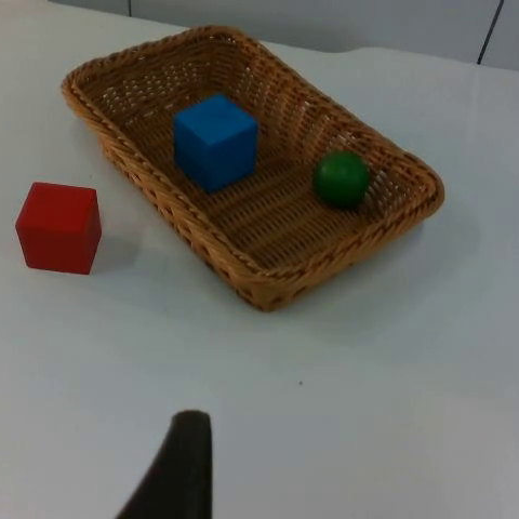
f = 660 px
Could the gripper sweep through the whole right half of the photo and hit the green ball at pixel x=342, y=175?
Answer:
yes
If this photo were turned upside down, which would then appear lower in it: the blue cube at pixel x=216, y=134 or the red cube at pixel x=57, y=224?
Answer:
the blue cube
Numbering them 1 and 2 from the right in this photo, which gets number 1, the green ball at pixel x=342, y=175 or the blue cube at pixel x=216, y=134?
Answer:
the green ball
